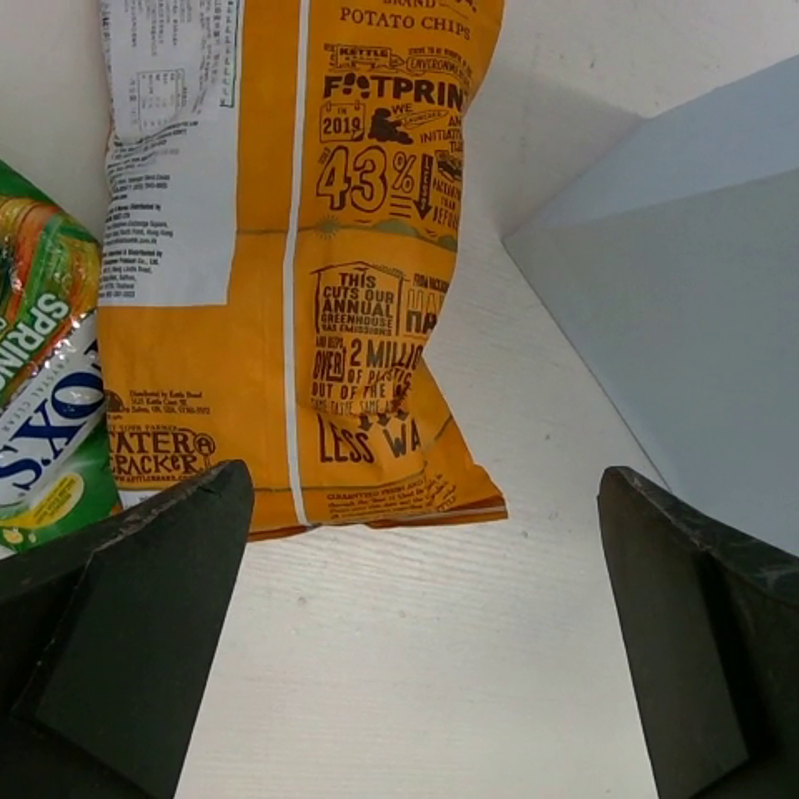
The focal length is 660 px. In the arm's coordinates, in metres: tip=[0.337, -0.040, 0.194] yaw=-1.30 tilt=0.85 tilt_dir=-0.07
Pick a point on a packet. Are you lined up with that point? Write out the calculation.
Packet: at (15, 436)
Spot straight below the gripper: (335, 423)
Error right in the picture ≈ -0.119 m
Error up in the picture ≈ -0.006 m
Picture right, in the arm's axes = (cos(yaw), sin(yaw)) = (cos(-1.30), sin(-1.30)) = (0.267, -0.964)
Picture up, in the arm's axes = (-sin(yaw), cos(yaw)) = (0.964, 0.267)
Move = error right × picture right + error up × picture up = -0.119 × (0.267, -0.964) + (-0.006) × (0.964, 0.267) = (-0.038, 0.113) m
New position = tip + move = (0.337, -0.040) + (-0.038, 0.113) = (0.299, 0.073) m
Distance to move = √((-0.038)² + 0.113²) = 0.119 m
Lined up (within 0.02 m)? 0.119 ≥ 0.02, so no
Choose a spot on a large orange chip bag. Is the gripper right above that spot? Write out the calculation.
Large orange chip bag: at (285, 162)
Spot straight below the gripper: (335, 423)
Error right in the picture ≈ -0.015 m
Error up in the picture ≈ 0.098 m
Picture right, in the arm's axes = (cos(yaw), sin(yaw)) = (cos(-1.30), sin(-1.30)) = (0.267, -0.964)
Picture up, in the arm's axes = (-sin(yaw), cos(yaw)) = (0.964, 0.267)
Move = error right × picture right + error up × picture up = -0.015 × (0.267, -0.964) + 0.098 × (0.964, 0.267) = (0.090, 0.041) m
New position = tip + move = (0.337, -0.040) + (0.090, 0.041) = (0.427, 0.001) m
Distance to move = √(0.090² + 0.041²) = 0.099 m
Lined up (within 0.02 m)? 0.099 ≥ 0.02, so no
